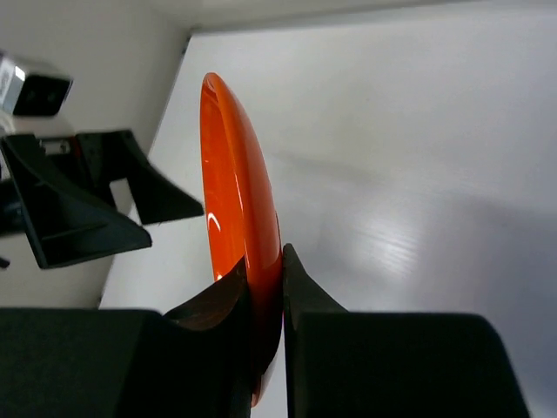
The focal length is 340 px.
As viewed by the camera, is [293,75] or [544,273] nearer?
[544,273]

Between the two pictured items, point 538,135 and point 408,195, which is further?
point 408,195

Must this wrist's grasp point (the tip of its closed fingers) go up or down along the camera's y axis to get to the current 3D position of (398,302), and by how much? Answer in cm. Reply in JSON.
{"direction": "down", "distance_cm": 8.2}

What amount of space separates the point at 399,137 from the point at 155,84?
23.52 inches

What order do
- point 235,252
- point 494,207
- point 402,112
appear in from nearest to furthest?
point 235,252
point 494,207
point 402,112

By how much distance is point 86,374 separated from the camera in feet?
0.098

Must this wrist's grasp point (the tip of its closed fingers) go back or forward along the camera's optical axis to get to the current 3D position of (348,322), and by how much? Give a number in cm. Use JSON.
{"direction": "back", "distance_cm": 11.6}

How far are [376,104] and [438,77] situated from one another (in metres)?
0.074

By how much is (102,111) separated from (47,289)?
397 mm

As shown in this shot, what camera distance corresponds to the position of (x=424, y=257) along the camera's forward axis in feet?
1.151

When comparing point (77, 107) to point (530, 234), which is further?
point (77, 107)

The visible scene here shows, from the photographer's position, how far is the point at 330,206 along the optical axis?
43.2 centimetres

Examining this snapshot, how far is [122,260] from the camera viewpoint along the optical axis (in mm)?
729

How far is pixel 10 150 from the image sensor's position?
0.767ft

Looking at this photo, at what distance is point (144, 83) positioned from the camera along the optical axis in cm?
74.8

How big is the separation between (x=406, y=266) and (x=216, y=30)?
0.585m

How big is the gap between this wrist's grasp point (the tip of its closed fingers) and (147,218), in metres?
0.237

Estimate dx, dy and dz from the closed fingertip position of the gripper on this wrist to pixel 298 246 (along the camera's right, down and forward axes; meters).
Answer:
(0.023, 0.034, 0.301)

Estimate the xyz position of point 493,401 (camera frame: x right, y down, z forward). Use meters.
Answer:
(0.018, 0.017, 0.029)

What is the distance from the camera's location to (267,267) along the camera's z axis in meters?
0.105

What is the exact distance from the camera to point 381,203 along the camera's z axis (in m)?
0.391

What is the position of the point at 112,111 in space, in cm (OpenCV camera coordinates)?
(-36.7, -20.2, 71.7)

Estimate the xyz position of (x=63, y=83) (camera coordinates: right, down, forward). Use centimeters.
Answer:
(-19.2, -10.6, 29.0)

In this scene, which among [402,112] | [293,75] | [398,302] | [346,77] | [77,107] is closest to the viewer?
[398,302]

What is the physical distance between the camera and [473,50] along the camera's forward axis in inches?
14.17

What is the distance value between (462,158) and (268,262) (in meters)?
0.311

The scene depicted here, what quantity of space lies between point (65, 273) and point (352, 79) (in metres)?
0.712
